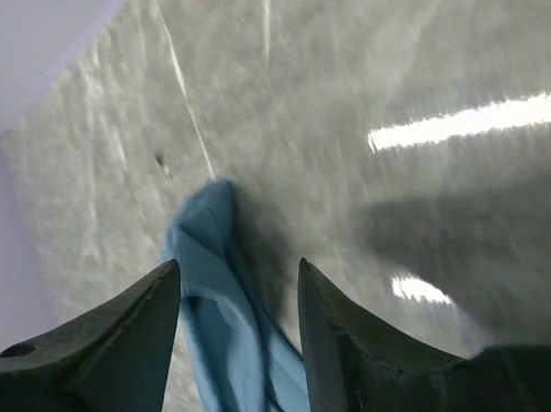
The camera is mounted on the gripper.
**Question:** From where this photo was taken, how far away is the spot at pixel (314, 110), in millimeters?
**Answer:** Roughly 154 mm.

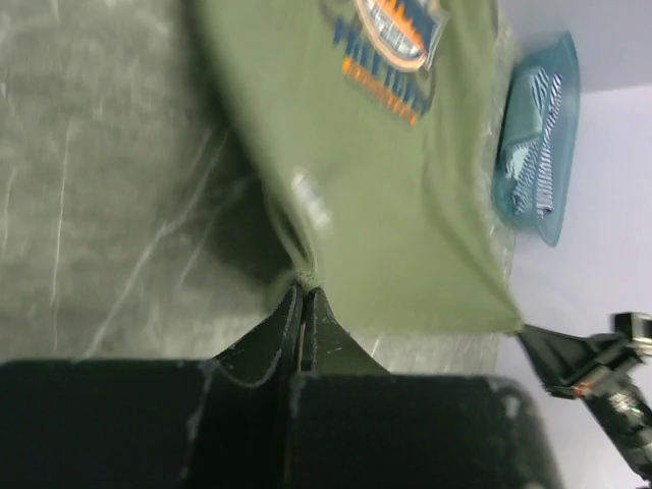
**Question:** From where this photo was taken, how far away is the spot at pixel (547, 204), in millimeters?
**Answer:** Roughly 808 mm.

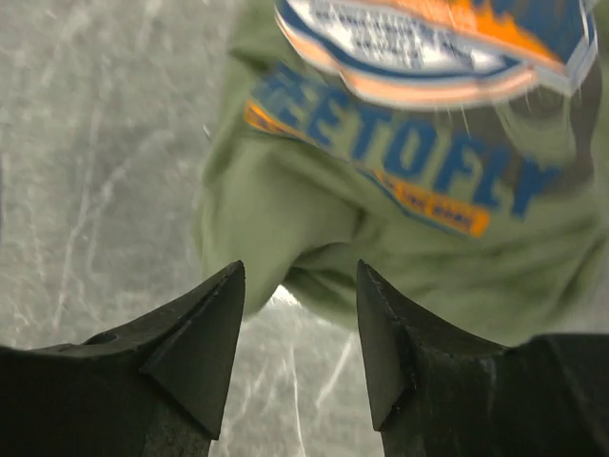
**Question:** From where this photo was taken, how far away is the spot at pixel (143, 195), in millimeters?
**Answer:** Roughly 325 mm.

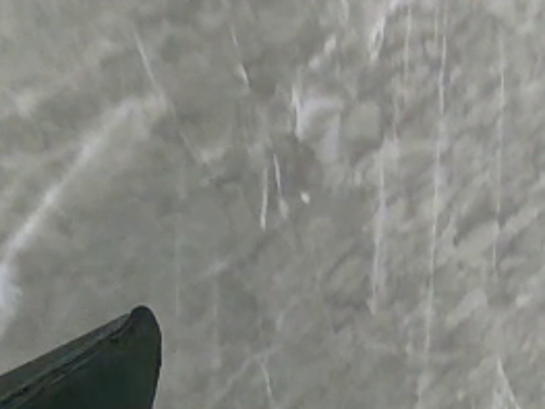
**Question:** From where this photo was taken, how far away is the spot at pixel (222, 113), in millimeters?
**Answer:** Roughly 334 mm.

